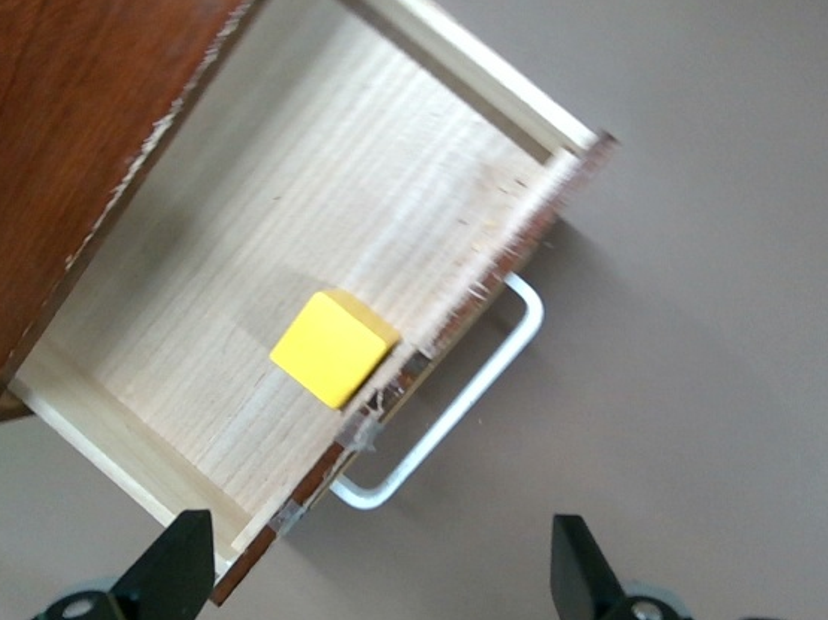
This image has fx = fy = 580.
Operator: If the items were listed from top to bottom as they appear in the image, would the small bright yellow cube-shaped block at (334, 345) come before the white loop handle?
Robot: Yes.
Operator: Measuring distance in pixels from the image's bottom edge, which of the small bright yellow cube-shaped block at (334, 345) or the white loop handle is farther?
Robot: The small bright yellow cube-shaped block.
